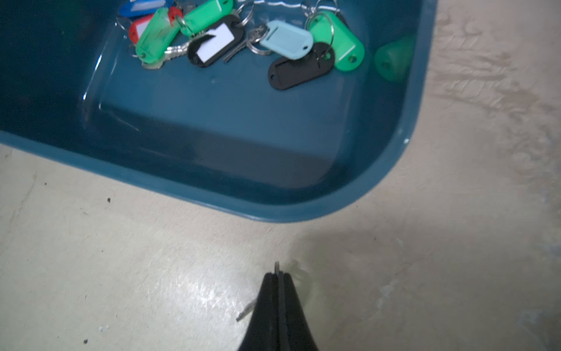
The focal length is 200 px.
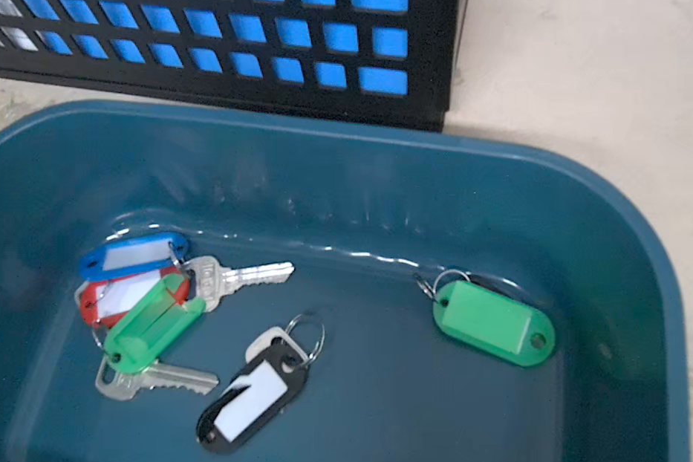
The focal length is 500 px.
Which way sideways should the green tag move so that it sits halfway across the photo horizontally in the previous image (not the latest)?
Right.
